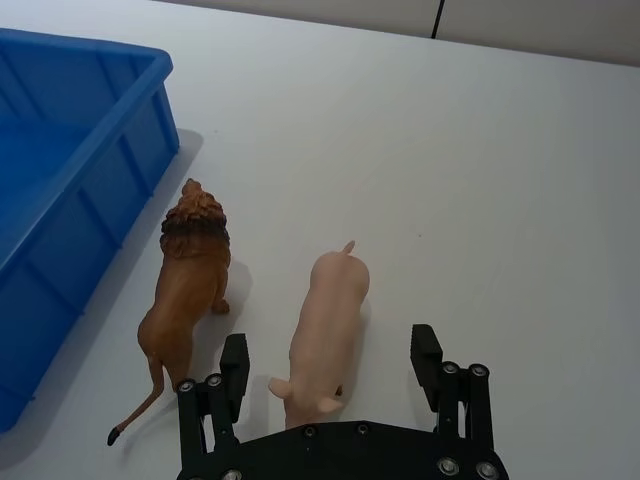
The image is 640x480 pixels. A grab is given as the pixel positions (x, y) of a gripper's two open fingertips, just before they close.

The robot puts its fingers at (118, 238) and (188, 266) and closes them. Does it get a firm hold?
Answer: No

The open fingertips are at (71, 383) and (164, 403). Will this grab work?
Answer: No

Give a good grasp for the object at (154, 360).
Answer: [[140, 303], [228, 322]]

